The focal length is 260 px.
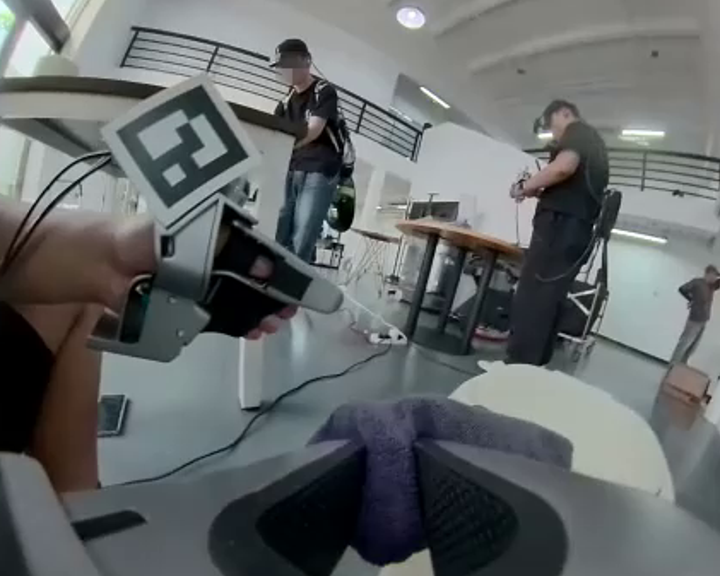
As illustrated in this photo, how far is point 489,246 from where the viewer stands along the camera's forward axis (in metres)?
1.410

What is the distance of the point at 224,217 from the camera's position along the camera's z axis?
0.481 feet

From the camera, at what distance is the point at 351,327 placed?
1.684 m

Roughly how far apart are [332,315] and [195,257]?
1.775 meters

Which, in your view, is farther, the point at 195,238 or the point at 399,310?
the point at 399,310

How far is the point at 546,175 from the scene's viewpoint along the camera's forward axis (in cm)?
107.2

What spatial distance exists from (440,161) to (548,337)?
475.9 cm

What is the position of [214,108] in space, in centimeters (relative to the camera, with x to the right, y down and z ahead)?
(-7.9, -9.6, 11.7)

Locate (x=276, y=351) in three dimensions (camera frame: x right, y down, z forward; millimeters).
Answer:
(-380, 279, 1121)

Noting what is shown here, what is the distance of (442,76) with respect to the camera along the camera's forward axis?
17.484 ft

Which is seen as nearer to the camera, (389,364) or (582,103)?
(389,364)

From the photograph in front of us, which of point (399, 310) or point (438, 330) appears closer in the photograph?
point (438, 330)

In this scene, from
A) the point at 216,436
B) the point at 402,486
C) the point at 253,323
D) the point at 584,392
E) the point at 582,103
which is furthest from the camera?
the point at 582,103

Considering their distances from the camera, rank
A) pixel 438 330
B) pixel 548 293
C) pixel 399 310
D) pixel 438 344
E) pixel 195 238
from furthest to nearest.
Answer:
pixel 399 310
pixel 438 330
pixel 438 344
pixel 548 293
pixel 195 238

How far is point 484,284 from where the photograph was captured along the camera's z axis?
154.2 cm

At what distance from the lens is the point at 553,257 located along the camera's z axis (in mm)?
1077

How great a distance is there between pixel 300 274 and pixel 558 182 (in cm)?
146.8

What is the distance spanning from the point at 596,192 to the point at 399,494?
1.541 m

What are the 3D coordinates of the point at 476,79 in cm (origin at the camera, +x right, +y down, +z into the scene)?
(279.1, -540.7, 528.3)

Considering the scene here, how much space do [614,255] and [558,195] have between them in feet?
15.247

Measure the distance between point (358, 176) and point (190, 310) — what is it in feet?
19.266

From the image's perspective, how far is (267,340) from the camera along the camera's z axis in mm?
1203

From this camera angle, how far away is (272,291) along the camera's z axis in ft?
0.559
